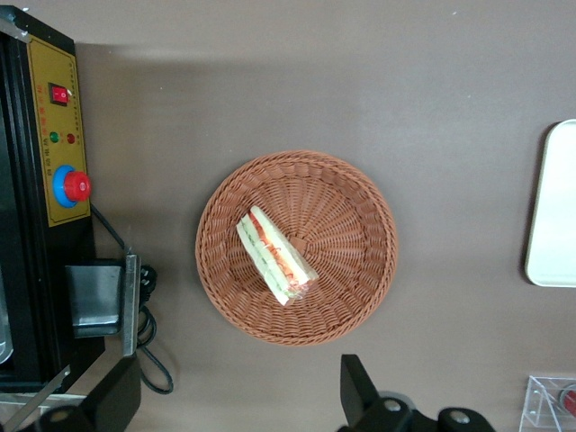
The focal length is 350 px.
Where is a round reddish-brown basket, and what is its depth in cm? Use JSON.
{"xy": [350, 198], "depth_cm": 53.1}
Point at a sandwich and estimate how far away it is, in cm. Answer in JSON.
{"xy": [274, 256], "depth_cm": 46.6}
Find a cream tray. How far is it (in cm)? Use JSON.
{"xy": [553, 207], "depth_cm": 54.9}
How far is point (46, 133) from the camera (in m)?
0.435
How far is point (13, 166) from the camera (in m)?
0.395
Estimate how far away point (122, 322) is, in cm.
50.0
